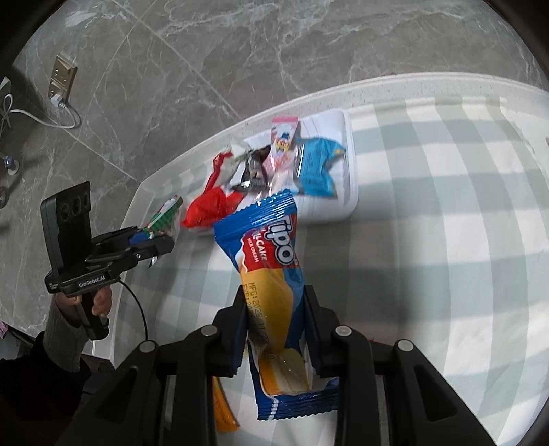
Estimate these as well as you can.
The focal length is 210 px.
Query: In this picture, how far from the camera is the spot at (326, 403)? (Unit: cm) Return JSON.
Result: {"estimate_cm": 8.0}
Query: I'd like the distance from the camera to the spot at (364, 210). (Unit: cm) Return JSON.
Result: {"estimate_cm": 21.5}
Query: Could you work out the distance between the spot at (326, 403) and the spot at (334, 97)? (Unit: cm) Return JSON.
Result: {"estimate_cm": 35.1}
Query: In the actual world, the spot at (423, 212) is how far from the spot at (364, 210)? (Unit: cm) Return JSON.
Result: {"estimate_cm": 6.7}
